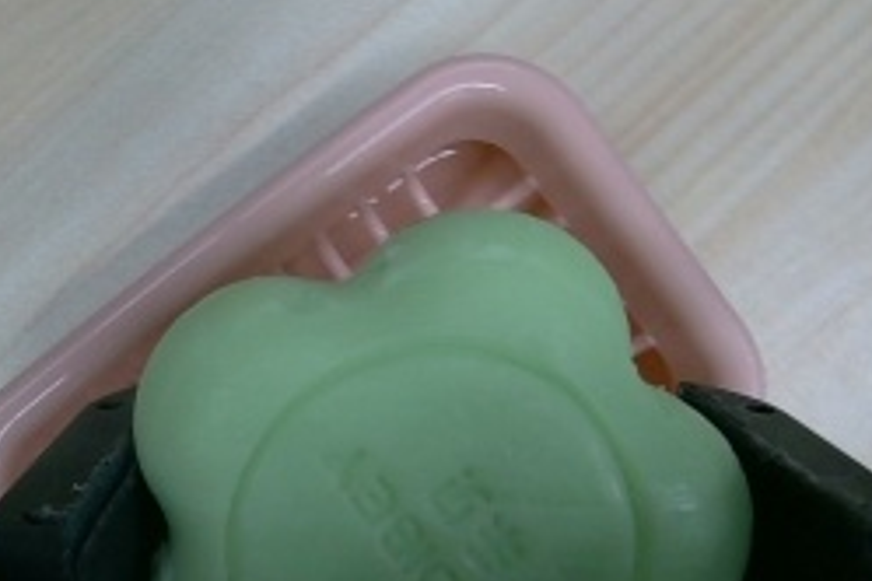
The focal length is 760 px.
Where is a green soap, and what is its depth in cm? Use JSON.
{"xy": [457, 509], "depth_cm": 6.9}
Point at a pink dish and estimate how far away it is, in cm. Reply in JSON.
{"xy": [478, 138], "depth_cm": 13.4}
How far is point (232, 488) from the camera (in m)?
0.071
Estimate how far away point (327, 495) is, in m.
0.070
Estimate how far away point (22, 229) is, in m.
0.151
